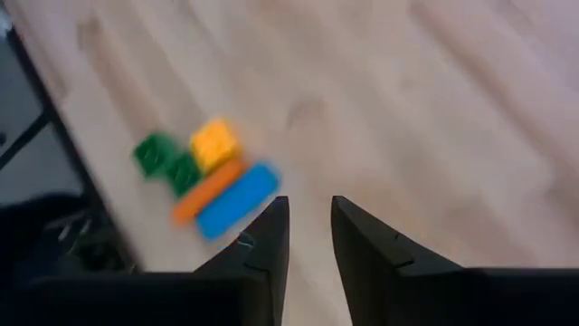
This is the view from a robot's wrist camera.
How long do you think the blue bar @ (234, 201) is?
About 8.0 cm
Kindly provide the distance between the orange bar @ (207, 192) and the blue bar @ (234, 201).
About 2.3 cm
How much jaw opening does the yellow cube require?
About 3.8 cm
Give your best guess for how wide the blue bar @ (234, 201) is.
About 2.5 cm
